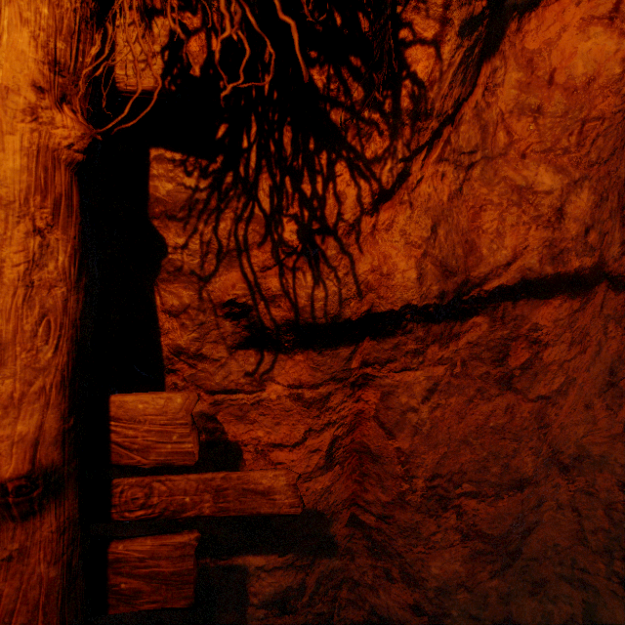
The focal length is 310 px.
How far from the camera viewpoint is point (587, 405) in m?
1.80

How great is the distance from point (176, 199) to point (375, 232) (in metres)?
0.88

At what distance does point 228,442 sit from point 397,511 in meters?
1.03

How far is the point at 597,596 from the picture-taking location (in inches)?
77.6

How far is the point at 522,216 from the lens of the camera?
1.49 meters

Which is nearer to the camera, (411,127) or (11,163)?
(11,163)

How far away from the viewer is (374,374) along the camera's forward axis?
156 cm

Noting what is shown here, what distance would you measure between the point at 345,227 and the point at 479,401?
1149 millimetres

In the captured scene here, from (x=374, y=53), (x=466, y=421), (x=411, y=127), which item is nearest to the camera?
(x=374, y=53)

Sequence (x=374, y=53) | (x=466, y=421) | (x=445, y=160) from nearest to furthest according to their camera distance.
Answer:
(x=374, y=53) → (x=445, y=160) → (x=466, y=421)

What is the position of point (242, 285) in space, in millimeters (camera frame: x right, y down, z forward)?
(-331, -127, 1480)

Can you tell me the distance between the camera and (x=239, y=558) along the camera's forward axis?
171cm

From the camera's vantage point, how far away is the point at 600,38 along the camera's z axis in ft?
4.14

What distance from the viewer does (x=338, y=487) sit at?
176 centimetres

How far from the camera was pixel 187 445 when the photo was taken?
107cm

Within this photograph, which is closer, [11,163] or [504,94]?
[11,163]

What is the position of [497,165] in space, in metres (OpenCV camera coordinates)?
(0.88, -0.70, 1.48)

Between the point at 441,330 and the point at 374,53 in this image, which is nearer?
the point at 374,53

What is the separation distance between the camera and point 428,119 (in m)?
1.24

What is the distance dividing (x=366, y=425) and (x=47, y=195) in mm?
1599

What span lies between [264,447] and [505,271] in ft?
4.90

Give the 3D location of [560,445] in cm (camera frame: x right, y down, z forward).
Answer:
(146, 79, 184)

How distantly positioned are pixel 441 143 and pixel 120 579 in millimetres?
2033
